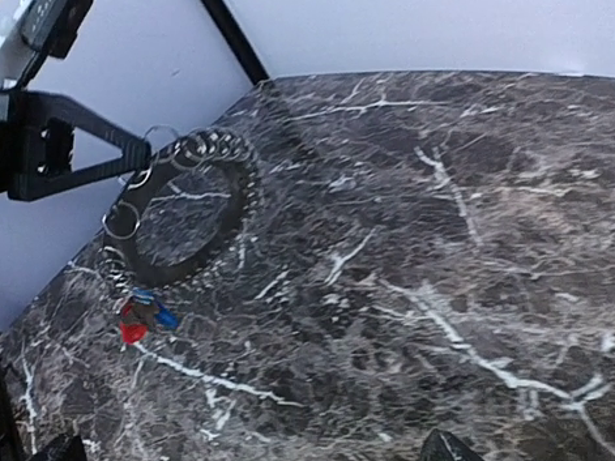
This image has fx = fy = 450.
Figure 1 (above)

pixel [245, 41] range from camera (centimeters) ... 85.5
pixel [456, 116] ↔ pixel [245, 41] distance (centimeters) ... 53.7
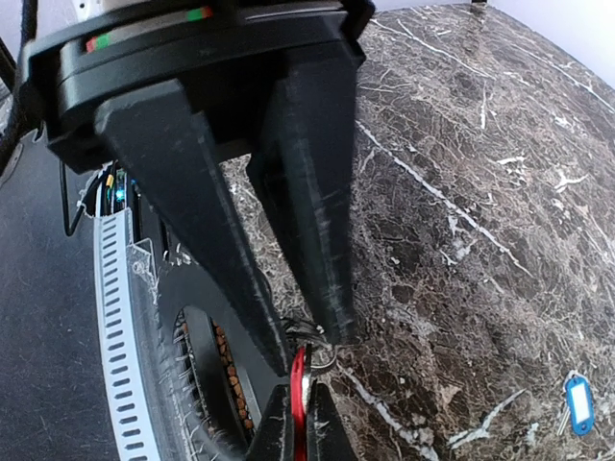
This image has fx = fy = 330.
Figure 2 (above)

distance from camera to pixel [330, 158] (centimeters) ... 7.6
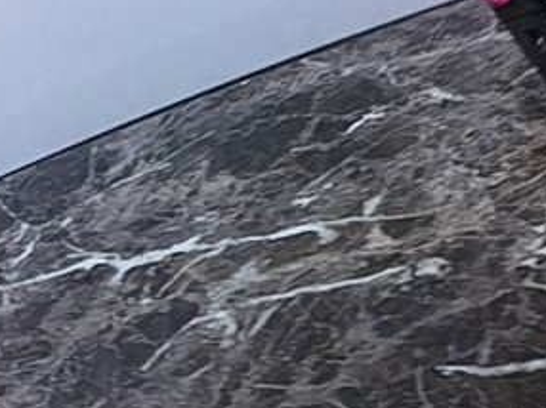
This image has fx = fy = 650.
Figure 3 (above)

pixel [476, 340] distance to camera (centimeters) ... 27.9
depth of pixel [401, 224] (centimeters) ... 34.0
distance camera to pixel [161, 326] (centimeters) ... 35.3
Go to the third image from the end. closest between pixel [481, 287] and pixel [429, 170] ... pixel [481, 287]
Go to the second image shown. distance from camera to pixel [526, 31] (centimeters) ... 47.5
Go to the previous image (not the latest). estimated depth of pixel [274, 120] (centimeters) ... 7.9
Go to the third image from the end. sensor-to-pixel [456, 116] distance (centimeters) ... 48.7
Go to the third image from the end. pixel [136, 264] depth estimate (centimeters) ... 29.3
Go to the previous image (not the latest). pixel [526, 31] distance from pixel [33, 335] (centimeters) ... 93.0
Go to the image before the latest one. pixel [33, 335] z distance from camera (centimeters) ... 25.2
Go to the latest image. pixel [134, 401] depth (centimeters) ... 32.6
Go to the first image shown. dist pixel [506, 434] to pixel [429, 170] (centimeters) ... 27.4
